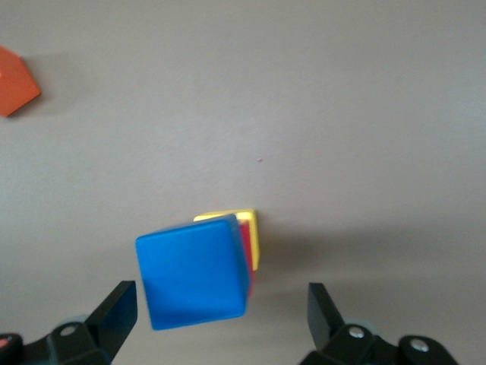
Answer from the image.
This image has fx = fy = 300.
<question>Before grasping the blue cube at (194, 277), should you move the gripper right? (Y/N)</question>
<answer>N</answer>
